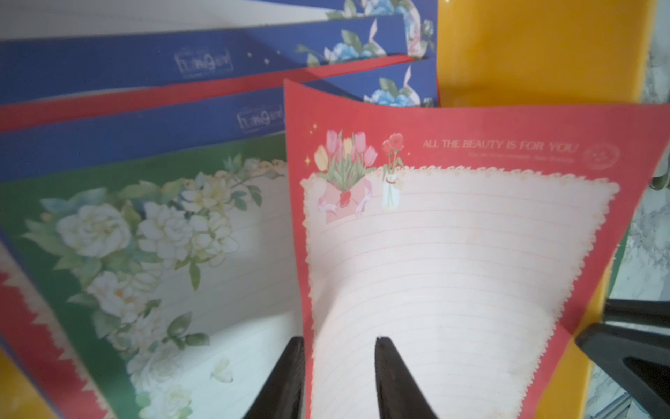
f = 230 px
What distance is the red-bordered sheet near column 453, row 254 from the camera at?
13.1 cm
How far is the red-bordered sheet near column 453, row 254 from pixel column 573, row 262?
5.9 cm
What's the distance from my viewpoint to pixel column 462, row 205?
12.5 cm
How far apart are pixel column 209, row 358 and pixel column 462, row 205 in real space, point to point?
14.0 cm
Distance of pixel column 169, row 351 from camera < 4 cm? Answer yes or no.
no
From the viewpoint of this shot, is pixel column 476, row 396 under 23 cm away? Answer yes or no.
yes
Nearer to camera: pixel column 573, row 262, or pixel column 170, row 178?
pixel column 170, row 178
